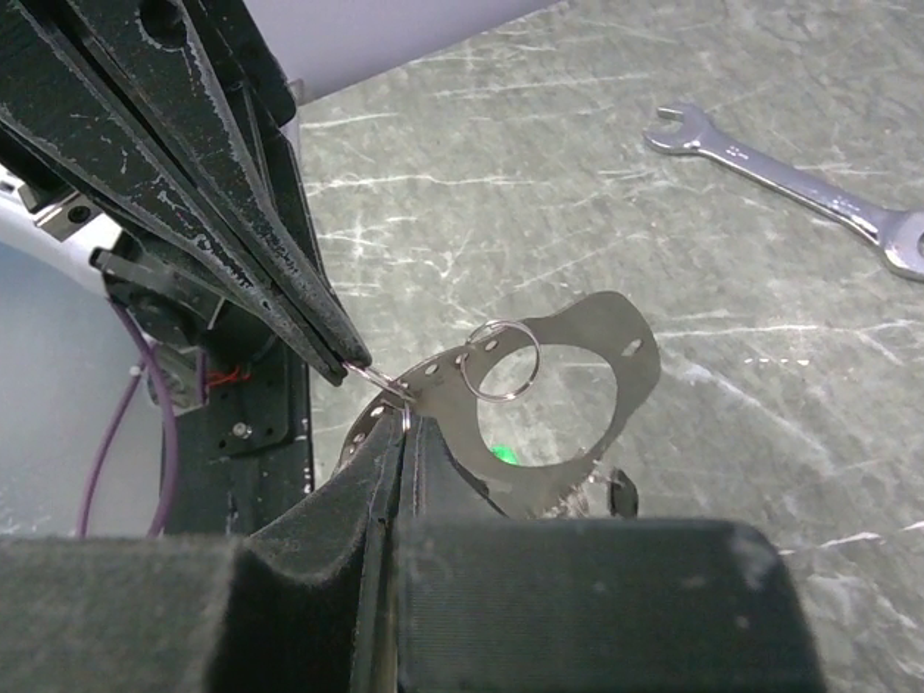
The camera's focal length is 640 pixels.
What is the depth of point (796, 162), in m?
0.434
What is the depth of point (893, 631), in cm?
30.5
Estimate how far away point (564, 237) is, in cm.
46.9
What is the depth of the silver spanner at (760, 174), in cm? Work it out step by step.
True size ≈ 18.6 cm
Opposite edges: (657, 131), (920, 242)
Size in pixels = sqrt((920 - 657)^2 + (242 - 131)^2) = 285 px
Depth = focal length * true size / size in pixels = 640 * 18.6 / 285 = 41.8 cm
